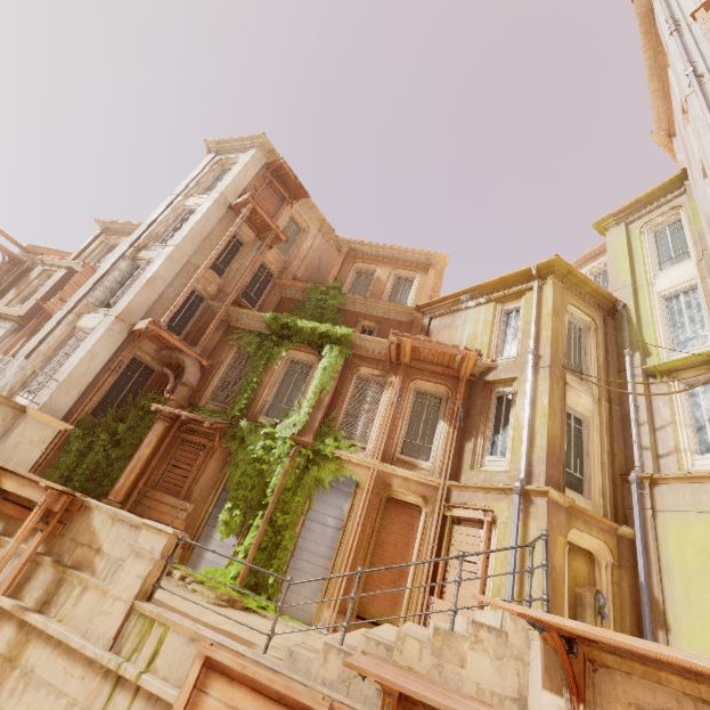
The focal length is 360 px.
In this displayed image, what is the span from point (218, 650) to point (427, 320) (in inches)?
562

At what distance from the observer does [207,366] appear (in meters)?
14.3

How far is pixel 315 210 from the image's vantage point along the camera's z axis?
21752 millimetres

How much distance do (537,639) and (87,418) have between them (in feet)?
46.2

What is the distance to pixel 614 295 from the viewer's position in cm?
1450

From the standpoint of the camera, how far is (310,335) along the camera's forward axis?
1450cm

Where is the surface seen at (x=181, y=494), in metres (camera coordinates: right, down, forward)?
(-5.61, 4.50, 11.92)

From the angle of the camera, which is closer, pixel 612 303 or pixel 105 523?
pixel 105 523

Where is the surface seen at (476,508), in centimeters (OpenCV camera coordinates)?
(342, 429, 1023)

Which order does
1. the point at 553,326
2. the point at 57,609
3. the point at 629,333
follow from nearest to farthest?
1. the point at 57,609
2. the point at 553,326
3. the point at 629,333

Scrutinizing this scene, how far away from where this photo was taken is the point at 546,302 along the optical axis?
1285cm

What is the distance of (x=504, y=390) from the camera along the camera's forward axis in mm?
12511

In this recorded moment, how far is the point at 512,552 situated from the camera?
871 cm

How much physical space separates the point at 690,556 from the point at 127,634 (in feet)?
39.4

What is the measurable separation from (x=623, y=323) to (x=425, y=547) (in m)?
10.7

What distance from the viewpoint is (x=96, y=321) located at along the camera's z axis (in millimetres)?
13780

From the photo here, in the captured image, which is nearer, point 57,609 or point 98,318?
point 57,609

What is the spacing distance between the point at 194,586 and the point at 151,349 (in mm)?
8939

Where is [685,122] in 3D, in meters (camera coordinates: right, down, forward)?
(11.06, -7.79, 12.04)

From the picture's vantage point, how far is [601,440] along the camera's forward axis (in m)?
11.3

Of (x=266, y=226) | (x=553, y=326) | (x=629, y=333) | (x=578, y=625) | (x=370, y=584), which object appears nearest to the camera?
(x=578, y=625)

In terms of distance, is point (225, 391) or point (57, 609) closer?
point (57, 609)

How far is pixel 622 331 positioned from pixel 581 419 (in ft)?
13.8
